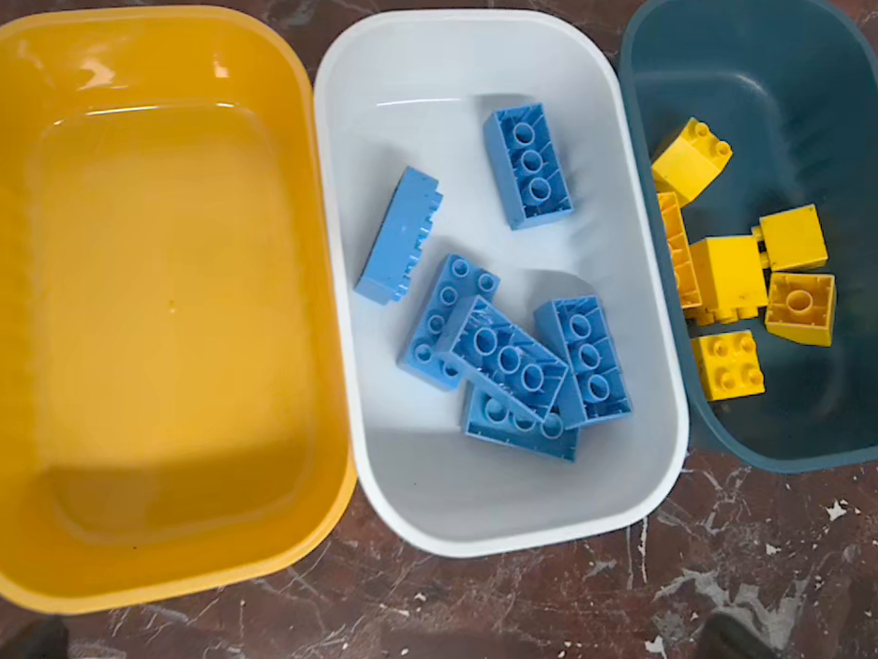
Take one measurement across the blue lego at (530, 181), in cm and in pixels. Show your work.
Actual span ≈ 6.7 cm
Opposite edges: (508, 109), (543, 224)
Span in the image = √((543 - 508)² + (224 - 109)²) = 120 px
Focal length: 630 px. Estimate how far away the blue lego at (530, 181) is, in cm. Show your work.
Depth = focal length · actual span / span in the image = 630 · 6.7 / 120 = 35.2 cm
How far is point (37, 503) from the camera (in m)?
0.296
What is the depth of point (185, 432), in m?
0.322
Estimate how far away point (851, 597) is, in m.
0.366
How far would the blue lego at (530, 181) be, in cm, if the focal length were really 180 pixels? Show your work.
Depth = focal length · actual span / span in the image = 180 · 6.7 / 120 = 10.1 cm
